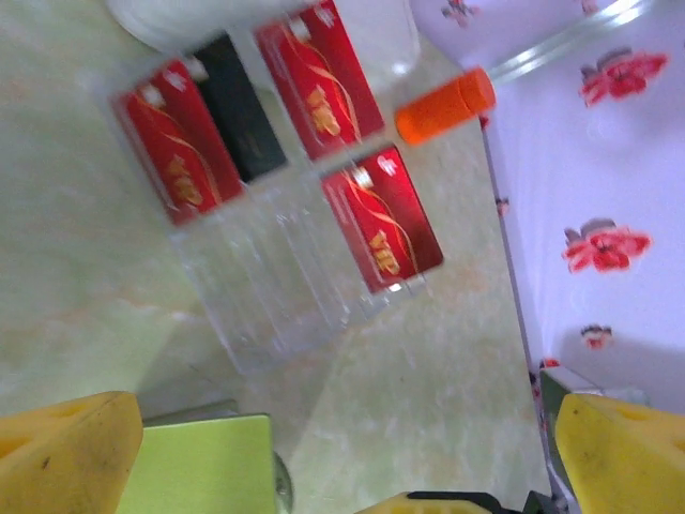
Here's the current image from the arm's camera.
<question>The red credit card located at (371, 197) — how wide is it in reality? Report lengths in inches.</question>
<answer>2.1 in</answer>
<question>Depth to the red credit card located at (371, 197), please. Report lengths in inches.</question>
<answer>10.9 in</answer>
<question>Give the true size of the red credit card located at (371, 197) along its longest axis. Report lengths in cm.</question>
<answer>8.5 cm</answer>
